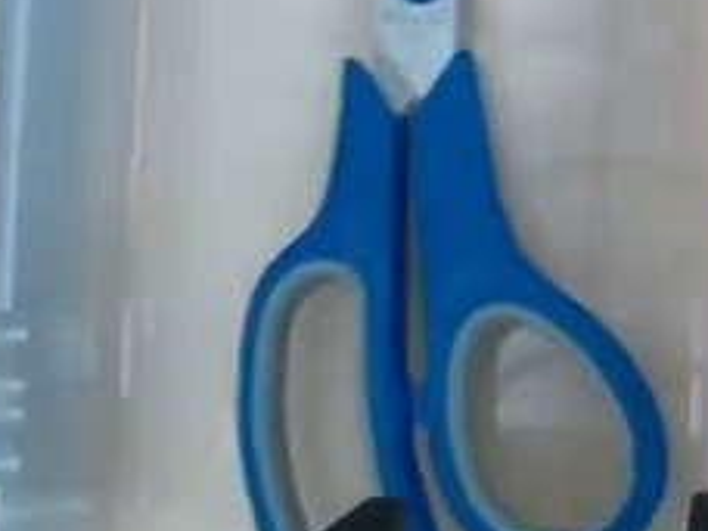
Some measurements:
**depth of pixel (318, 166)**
193mm.

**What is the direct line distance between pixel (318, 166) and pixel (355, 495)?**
62mm.

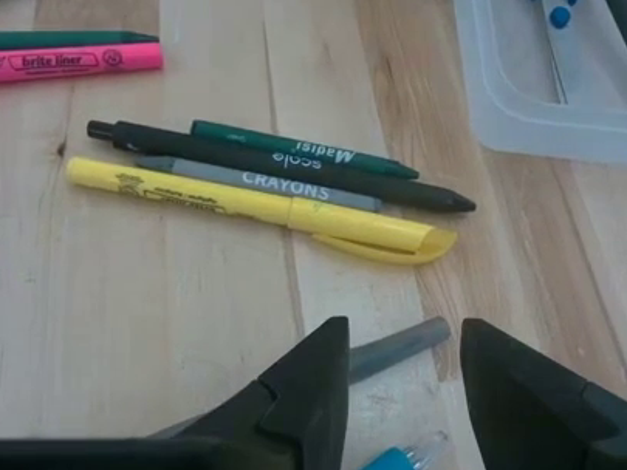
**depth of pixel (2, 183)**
177mm.

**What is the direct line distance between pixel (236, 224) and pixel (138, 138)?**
45mm.

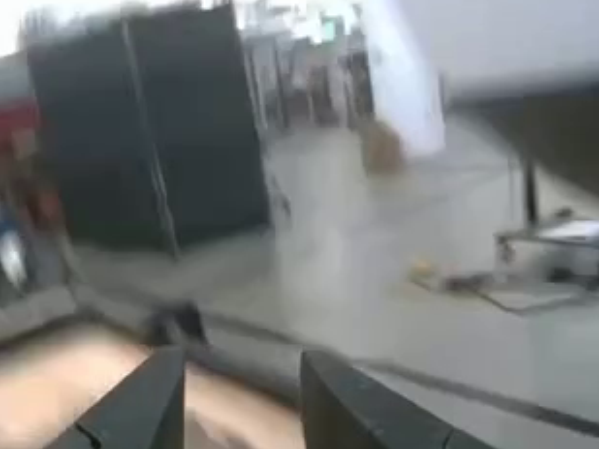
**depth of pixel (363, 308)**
3162mm.

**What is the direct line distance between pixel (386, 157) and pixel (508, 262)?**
2121mm.

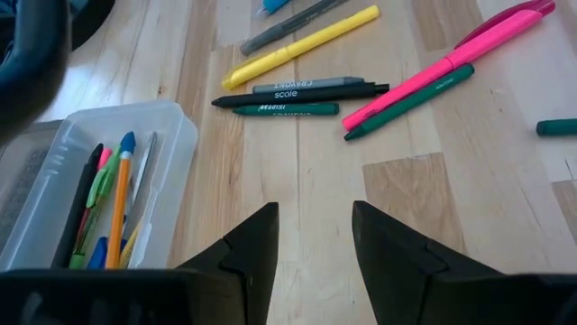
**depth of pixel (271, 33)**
257mm.

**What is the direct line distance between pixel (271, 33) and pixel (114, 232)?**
206mm.

